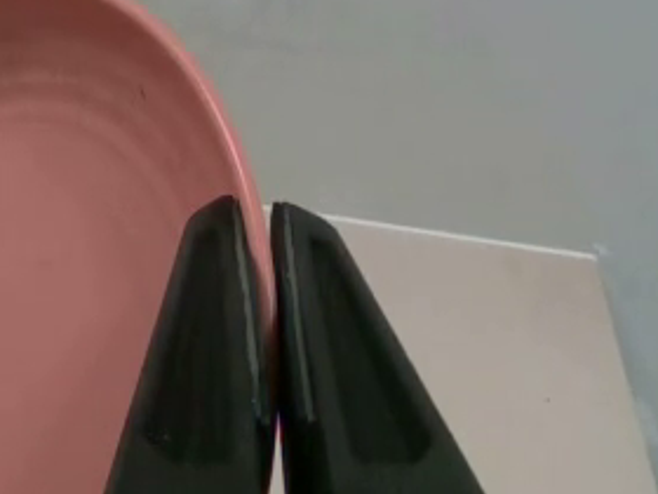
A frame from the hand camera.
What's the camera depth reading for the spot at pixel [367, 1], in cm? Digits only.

68.2

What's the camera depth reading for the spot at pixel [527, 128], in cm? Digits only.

71.7

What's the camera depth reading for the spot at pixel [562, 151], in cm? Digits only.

72.3

